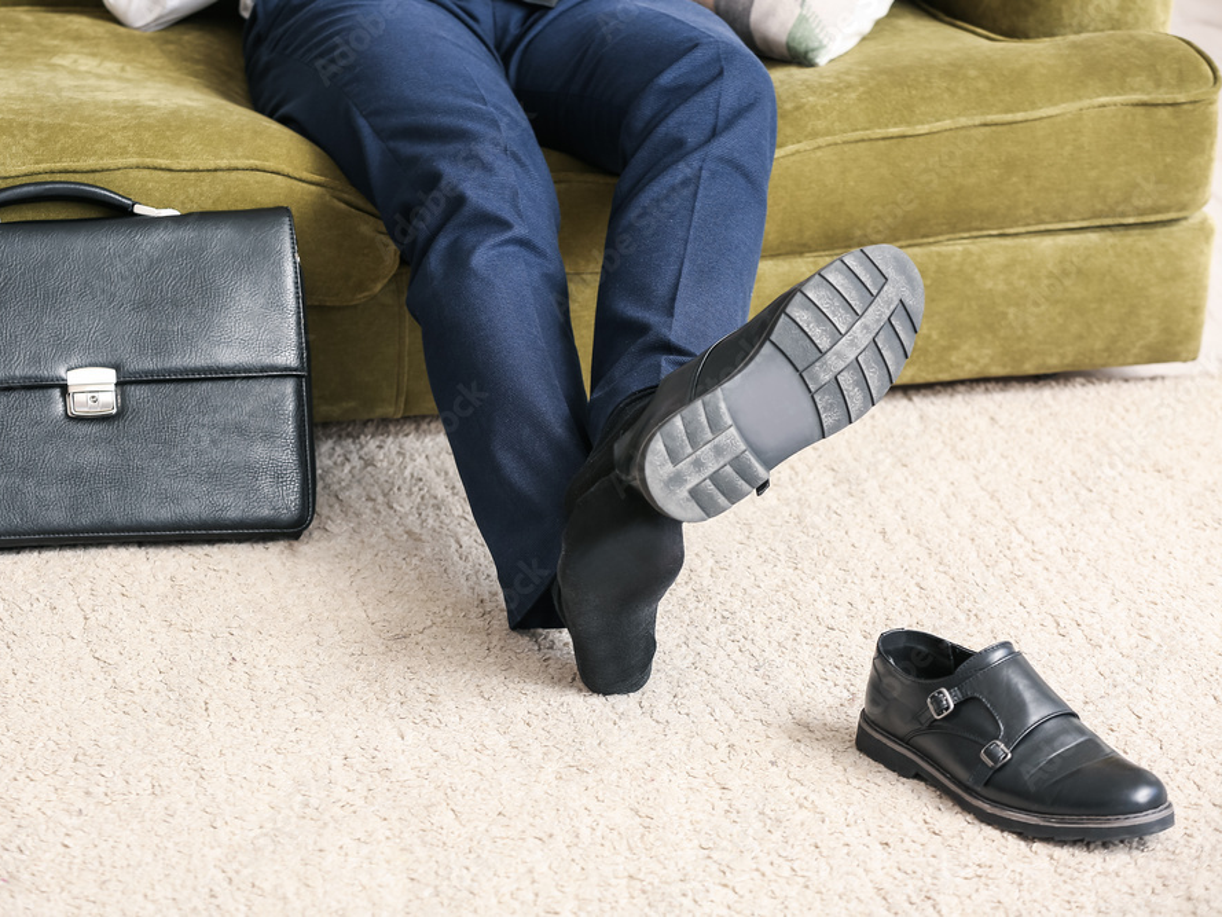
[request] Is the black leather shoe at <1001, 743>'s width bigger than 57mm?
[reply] yes
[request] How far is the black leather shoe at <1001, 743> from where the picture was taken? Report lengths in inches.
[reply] The camera is 46.8in from the black leather shoe at <1001, 743>.
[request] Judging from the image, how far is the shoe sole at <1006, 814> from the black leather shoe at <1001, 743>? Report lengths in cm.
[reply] It's about 5.1cm.
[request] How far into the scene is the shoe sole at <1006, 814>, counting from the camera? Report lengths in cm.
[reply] Maybe 118.6cm.
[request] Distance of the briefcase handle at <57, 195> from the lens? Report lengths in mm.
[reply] The briefcase handle at <57, 195> sits about 1564mm away.
